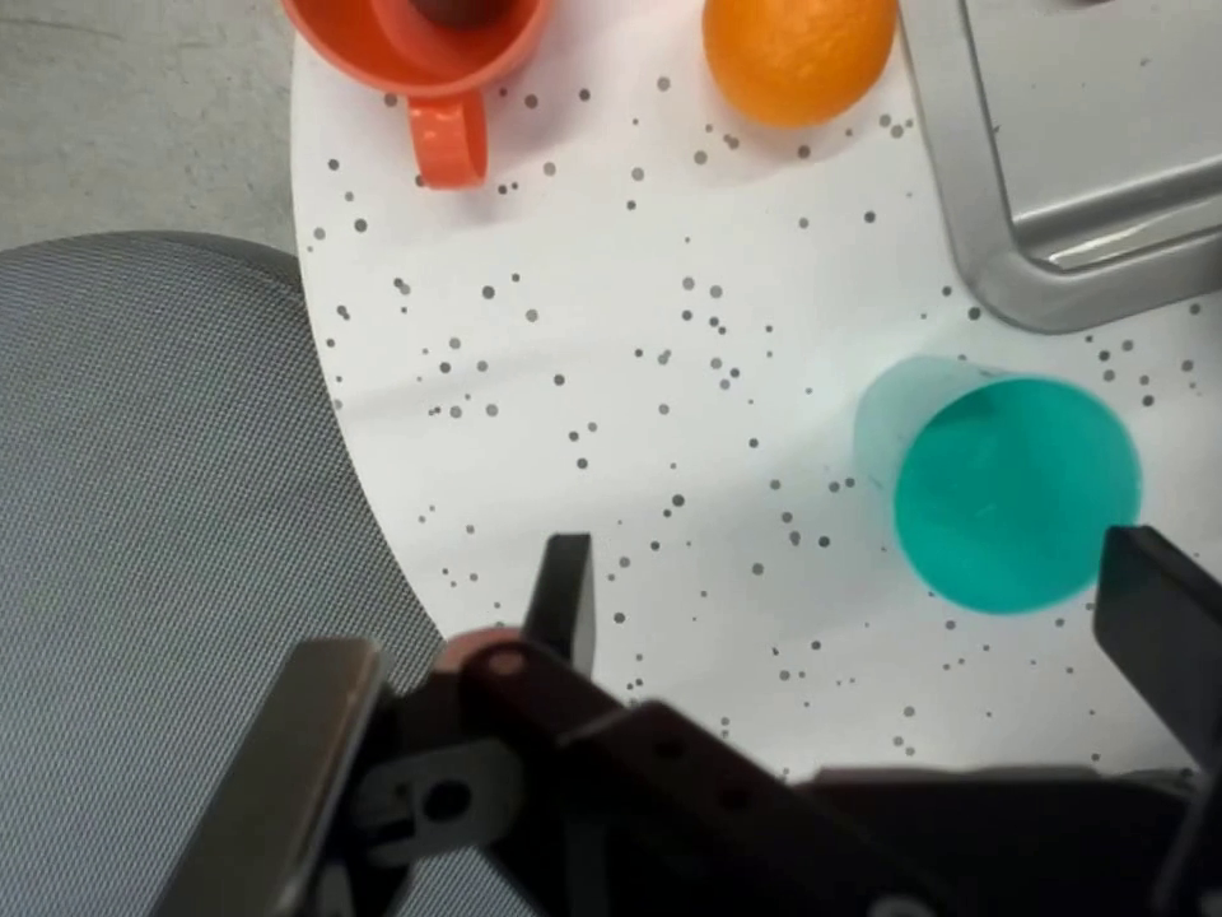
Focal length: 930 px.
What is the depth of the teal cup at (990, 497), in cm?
18.4
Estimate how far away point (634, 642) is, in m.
0.264
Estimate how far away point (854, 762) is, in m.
0.272
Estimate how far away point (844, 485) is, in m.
0.253
